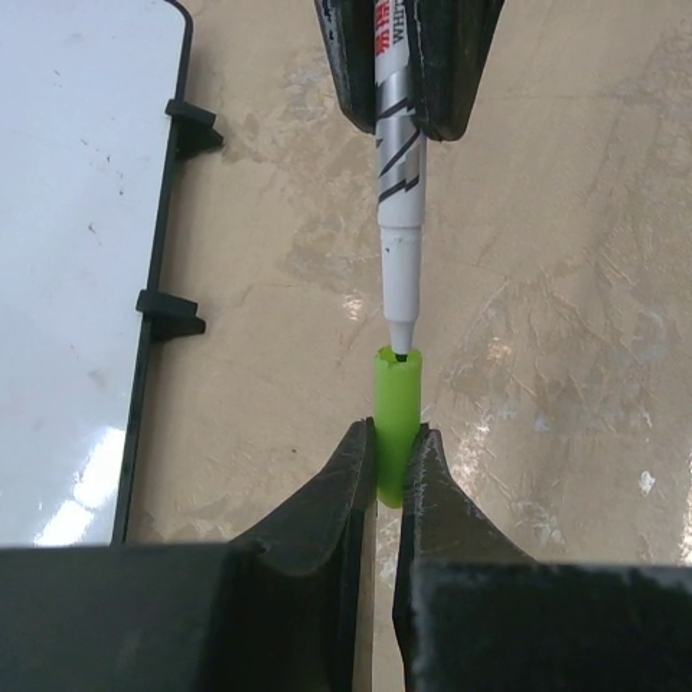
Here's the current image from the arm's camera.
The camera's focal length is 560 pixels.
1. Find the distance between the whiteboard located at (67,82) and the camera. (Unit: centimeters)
35.7 cm
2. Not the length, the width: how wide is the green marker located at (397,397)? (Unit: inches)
0.4 in
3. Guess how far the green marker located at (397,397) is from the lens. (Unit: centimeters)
13.1 cm
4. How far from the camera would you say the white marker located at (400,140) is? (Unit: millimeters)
107 mm
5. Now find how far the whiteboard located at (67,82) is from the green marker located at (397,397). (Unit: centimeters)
36.7 cm
